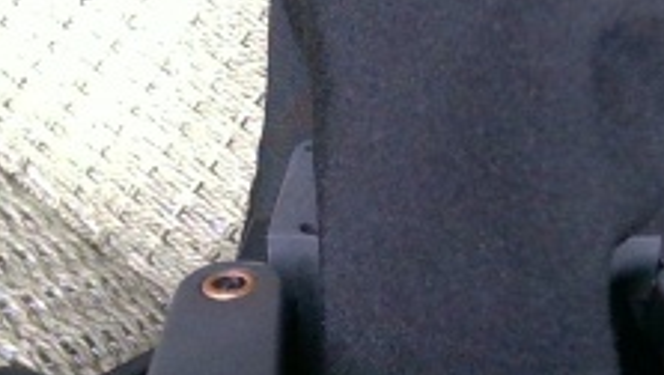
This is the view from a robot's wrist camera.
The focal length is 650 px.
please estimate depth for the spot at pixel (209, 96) The spot at pixel (209, 96) sits about 29.3 cm away.
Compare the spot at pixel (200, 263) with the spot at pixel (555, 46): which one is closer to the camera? Closer: the spot at pixel (555, 46)
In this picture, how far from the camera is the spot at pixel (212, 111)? Roughly 29.3 cm.
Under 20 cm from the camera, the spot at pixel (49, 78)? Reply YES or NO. NO
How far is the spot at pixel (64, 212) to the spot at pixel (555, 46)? Estimated: 28.4 cm.
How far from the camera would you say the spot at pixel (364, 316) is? About 7.3 cm from the camera.
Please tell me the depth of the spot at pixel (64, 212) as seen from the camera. I'd say 31.1 cm.
